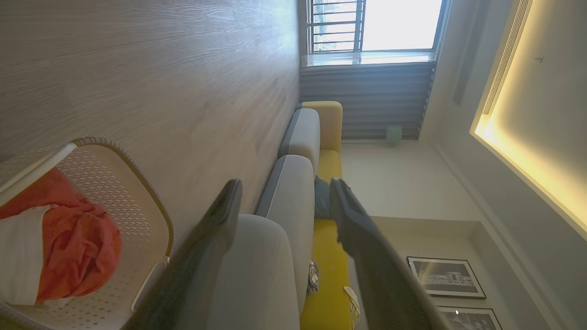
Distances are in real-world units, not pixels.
Report the point-to-point distance between point column 468, row 282 and point column 432, row 284. -> about 1.1 feet
camera to point column 317, row 260 distance pls -> about 5.5 feet
Quick one: depth of point column 512, row 36? -> about 7.2 feet
When you look at this photo, can you tell me which of the two, point column 432, row 284 or point column 343, row 128, is positioned farther away from the camera that took it? -> point column 343, row 128
does point column 540, row 232 exceed 4 feet in distance from the camera -> yes
Depth of point column 468, row 217 from the viewer? -> about 7.7 feet
So how far away from us is point column 468, row 282 in this picture? -> about 6.7 feet
